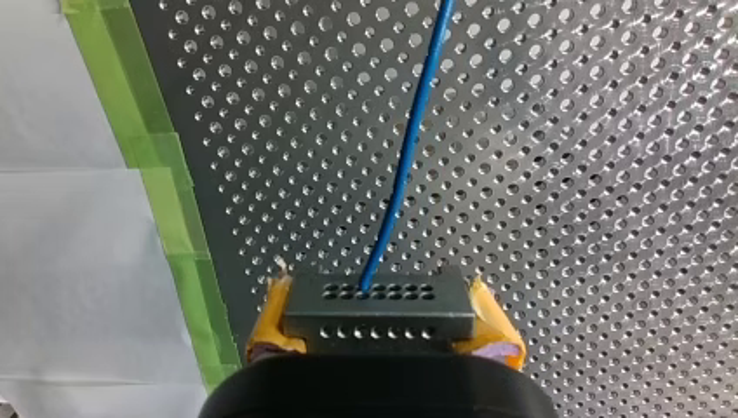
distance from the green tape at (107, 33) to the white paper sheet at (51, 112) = 9 cm
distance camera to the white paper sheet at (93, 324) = 52 cm
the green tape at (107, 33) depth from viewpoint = 38 cm
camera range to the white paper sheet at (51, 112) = 41 cm
